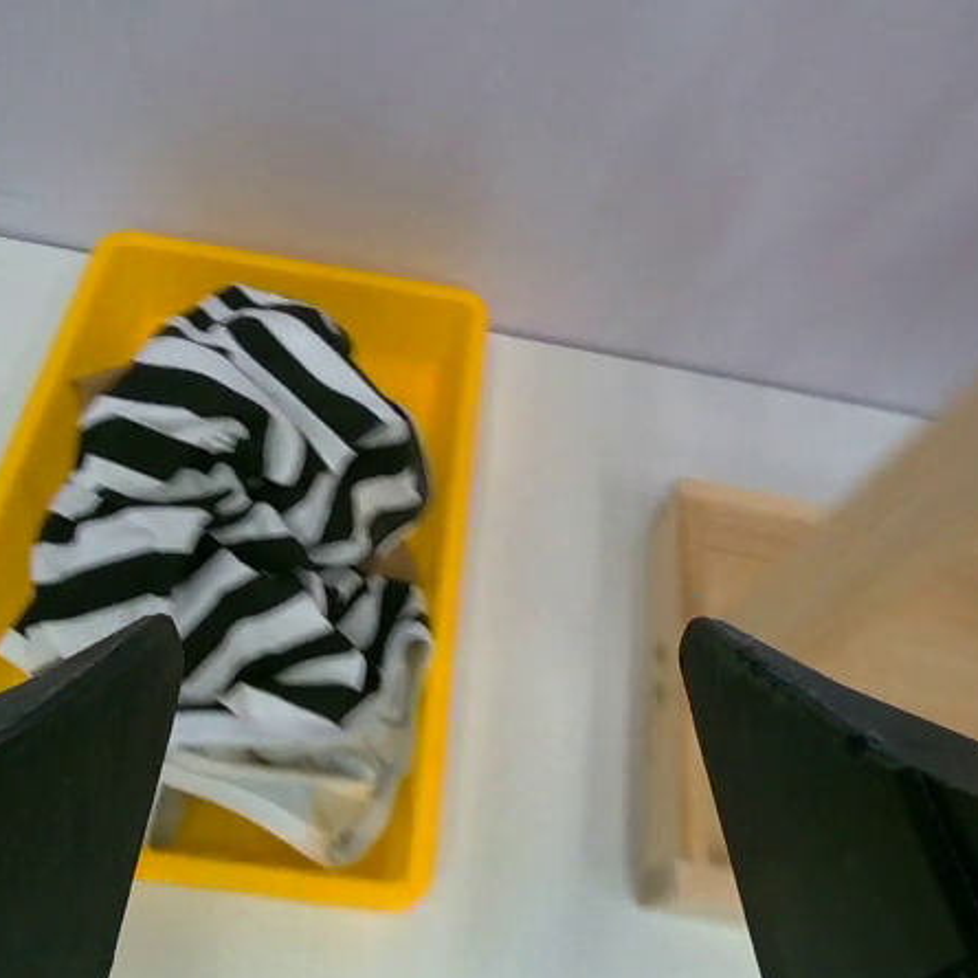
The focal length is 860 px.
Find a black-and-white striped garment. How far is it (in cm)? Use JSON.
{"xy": [249, 471], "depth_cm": 38.7}
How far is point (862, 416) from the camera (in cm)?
63.1
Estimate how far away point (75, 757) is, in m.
0.106
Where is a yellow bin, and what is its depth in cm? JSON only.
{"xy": [418, 335], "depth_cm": 56.4}
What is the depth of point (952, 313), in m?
0.553
